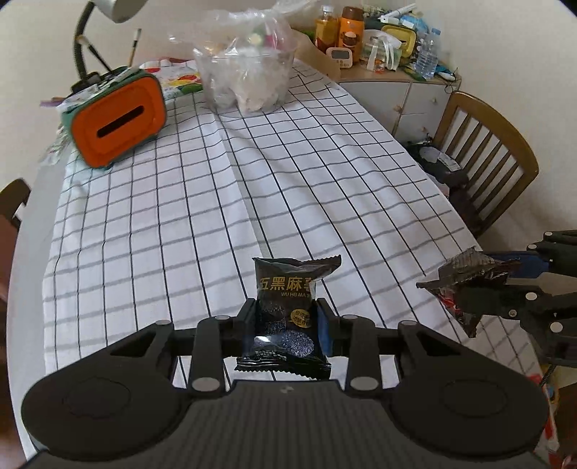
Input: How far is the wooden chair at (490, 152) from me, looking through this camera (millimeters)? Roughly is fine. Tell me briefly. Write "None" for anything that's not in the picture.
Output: 761 mm or so.
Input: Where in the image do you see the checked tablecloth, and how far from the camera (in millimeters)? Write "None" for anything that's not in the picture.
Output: (224, 188), 406 mm
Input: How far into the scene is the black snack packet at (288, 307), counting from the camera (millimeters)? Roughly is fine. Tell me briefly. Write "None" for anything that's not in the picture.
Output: Estimated at 136 mm.
